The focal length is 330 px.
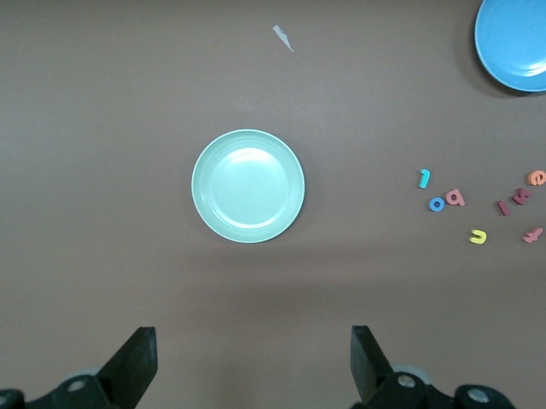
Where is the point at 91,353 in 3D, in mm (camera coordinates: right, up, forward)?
(-367, -289, 654)

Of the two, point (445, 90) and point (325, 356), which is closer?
point (445, 90)

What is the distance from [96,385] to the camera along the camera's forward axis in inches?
4.09

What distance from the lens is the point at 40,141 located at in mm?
612

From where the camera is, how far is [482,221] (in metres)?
0.582

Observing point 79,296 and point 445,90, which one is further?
point 79,296

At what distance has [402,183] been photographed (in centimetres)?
58.3

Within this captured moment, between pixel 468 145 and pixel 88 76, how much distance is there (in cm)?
68.7

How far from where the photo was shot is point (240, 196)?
596 mm

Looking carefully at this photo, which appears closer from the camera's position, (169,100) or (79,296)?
(169,100)

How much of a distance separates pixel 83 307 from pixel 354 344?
0.662 m

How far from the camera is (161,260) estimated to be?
0.624 metres

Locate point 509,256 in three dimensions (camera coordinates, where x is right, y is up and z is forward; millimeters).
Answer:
(419, -85, 587)

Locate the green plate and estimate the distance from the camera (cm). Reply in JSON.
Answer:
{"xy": [248, 187], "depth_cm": 59.4}

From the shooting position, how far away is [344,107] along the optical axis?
0.574 meters

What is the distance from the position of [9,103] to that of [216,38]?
1.323 ft

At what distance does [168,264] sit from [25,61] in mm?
452

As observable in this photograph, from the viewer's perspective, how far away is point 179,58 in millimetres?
581
